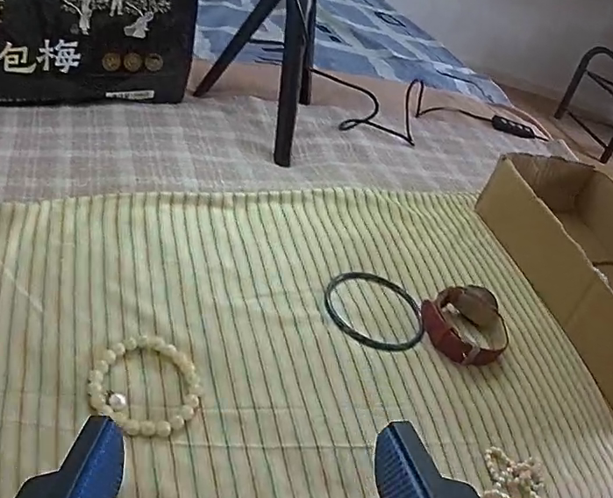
Input: distance from camera to pixel (261,122)? Use m.
Output: About 0.507 meters from the camera.
Input: Estimate the camera's range to pixel (431,15). Use m.
Output: The depth is 1.817 meters.
Input: Compare the depth of pixel (520,279) and pixel (360,49); which is closer to the camera?
Output: pixel (520,279)
Input: If I drew a straight line from pixel (520,290) to pixel (495,146), how long would it be? Use m.
Output: Just about 0.275 meters.
Input: Which is nearer to the camera, would you say: pixel (520,290) or pixel (344,101)?
Output: Pixel (520,290) is the nearer one.
Input: Depth estimate for pixel (495,146), please. Use m.
Output: It's about 0.633 meters away.
